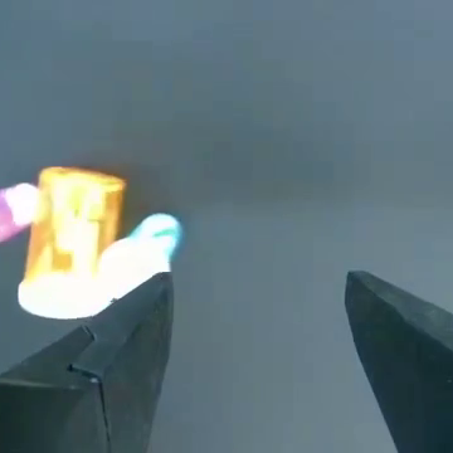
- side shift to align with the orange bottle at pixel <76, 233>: 0.087 m to the left
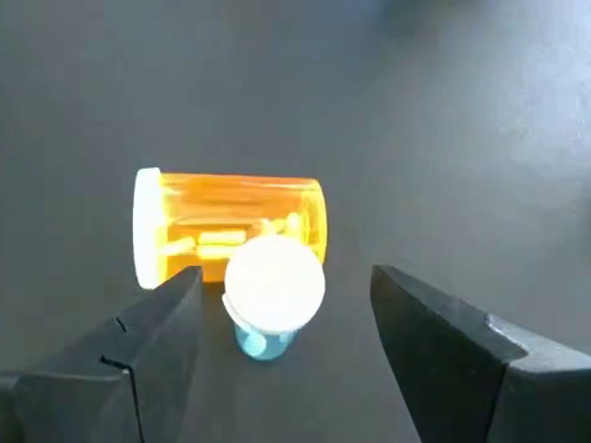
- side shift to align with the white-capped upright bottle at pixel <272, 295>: 0.007 m to the left
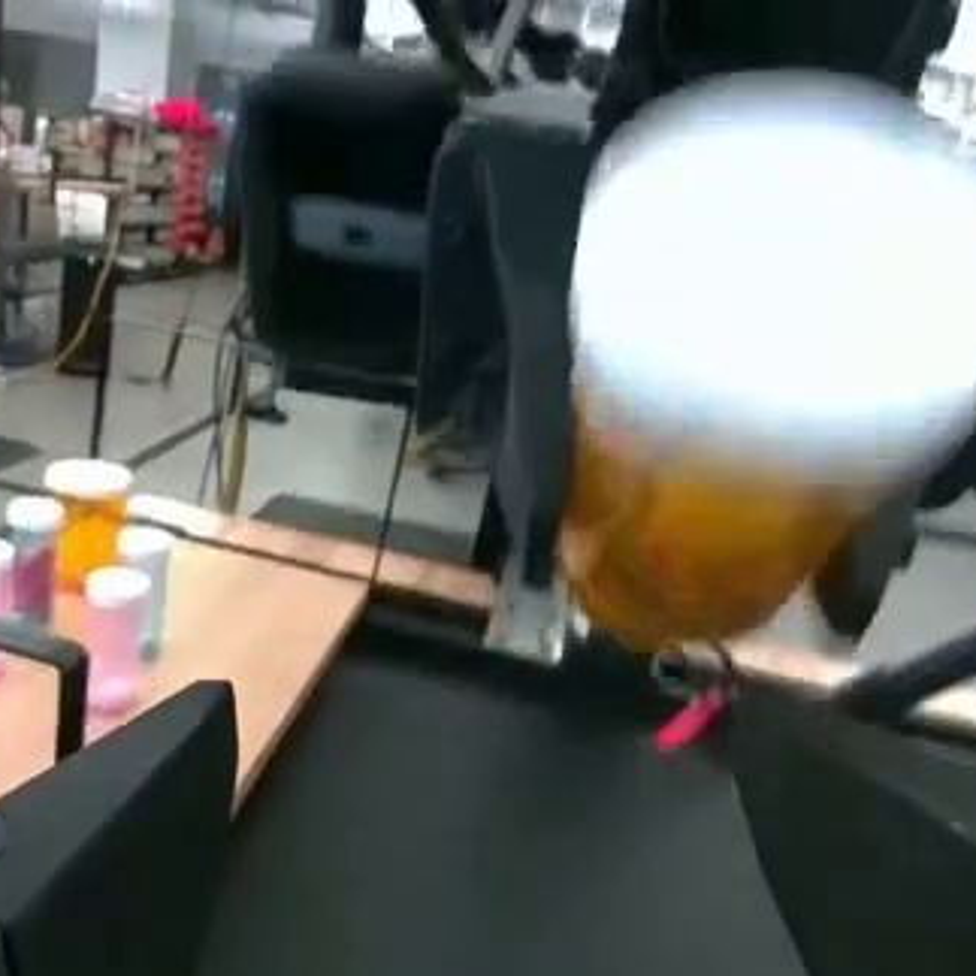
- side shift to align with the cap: 0.030 m to the right
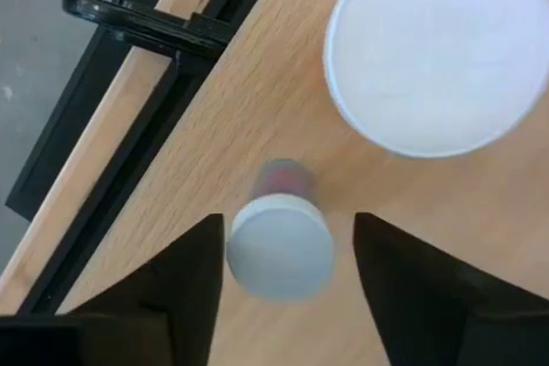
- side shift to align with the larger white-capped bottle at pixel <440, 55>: 0.026 m to the right
